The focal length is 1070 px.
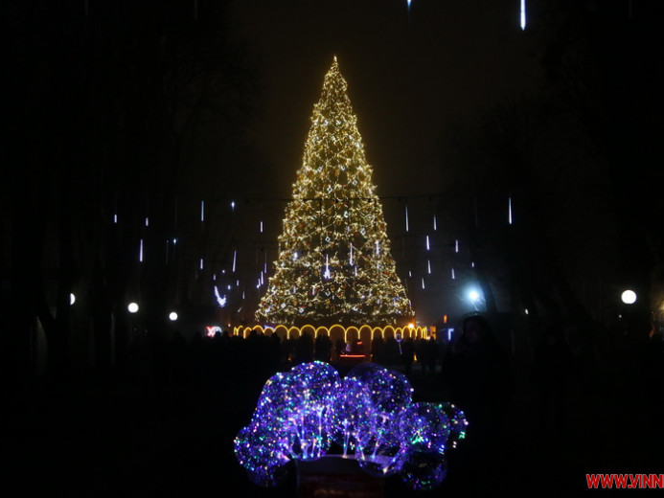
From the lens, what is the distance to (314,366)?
10.6 m

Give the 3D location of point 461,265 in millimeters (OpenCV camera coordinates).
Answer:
(9090, 1178, 75222)

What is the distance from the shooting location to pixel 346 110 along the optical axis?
2168 inches

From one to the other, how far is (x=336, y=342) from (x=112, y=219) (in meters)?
23.5

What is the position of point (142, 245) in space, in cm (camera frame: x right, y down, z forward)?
(-781, -14, 4409)

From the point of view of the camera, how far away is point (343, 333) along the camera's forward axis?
56811 mm

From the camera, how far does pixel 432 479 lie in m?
10.4

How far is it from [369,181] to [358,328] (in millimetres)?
7895

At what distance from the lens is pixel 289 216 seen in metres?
55.9

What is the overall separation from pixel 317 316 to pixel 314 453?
46403mm

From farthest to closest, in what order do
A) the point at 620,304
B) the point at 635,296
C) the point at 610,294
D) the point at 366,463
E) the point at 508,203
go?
the point at 610,294
the point at 620,304
the point at 508,203
the point at 635,296
the point at 366,463

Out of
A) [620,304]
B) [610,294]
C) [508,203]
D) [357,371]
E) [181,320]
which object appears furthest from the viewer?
[610,294]

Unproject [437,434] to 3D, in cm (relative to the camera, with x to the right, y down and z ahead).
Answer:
(101, 178, 1027)

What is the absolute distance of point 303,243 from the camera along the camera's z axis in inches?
2183

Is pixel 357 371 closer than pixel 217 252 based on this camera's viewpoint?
Yes

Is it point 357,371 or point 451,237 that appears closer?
point 357,371

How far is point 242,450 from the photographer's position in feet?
33.6

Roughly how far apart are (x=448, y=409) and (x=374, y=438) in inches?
45.8

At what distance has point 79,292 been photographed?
46.1 metres

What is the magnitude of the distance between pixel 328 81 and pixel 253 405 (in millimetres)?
31104

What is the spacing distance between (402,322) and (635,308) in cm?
3033

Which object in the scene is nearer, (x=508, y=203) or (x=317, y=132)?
(x=508, y=203)

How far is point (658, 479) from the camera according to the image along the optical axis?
12730 millimetres
